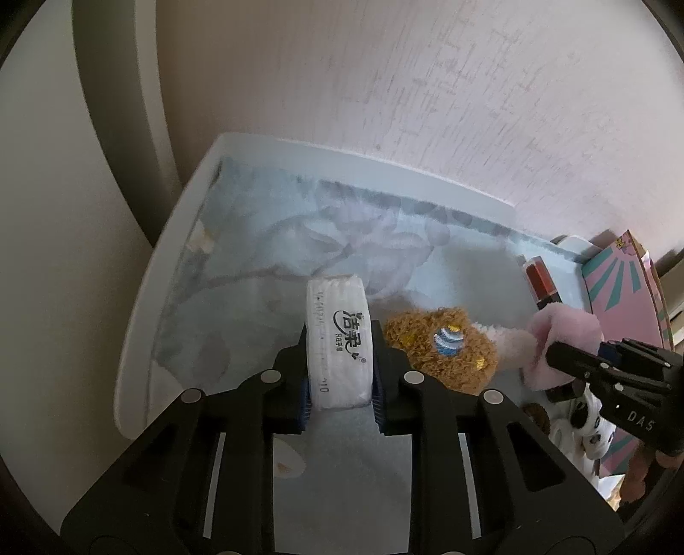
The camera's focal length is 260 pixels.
> What is the depth value of pixel x=335, y=58?
Roughly 0.110 meters.
> What is the depth value of pixel x=554, y=181?
Roughly 0.186 meters.
> What is the depth value of pixel x=381, y=305?
Roughly 0.181 meters.
